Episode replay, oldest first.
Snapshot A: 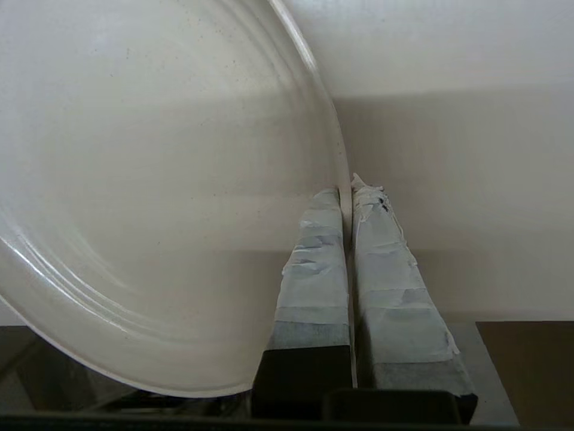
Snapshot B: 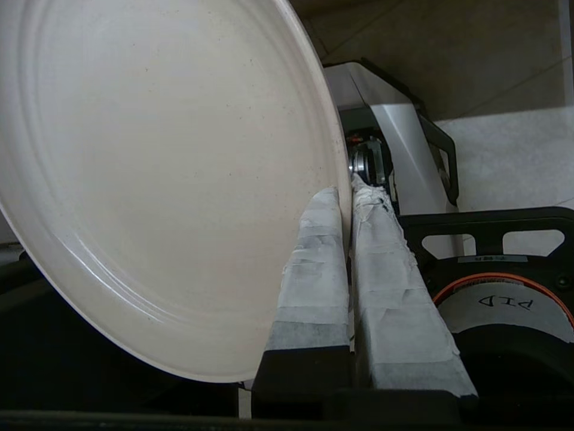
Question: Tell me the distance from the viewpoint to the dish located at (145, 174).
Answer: Around 189 millimetres.

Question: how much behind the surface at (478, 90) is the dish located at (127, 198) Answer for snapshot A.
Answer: Around 40 millimetres.

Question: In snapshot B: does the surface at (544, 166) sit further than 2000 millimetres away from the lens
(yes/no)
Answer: No.

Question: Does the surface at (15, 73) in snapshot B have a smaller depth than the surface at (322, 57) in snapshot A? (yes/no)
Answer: No.

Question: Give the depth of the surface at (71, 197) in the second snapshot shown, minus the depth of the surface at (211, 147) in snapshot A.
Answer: 32 millimetres.

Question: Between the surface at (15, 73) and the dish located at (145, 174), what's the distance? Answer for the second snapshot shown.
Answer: Around 71 millimetres.

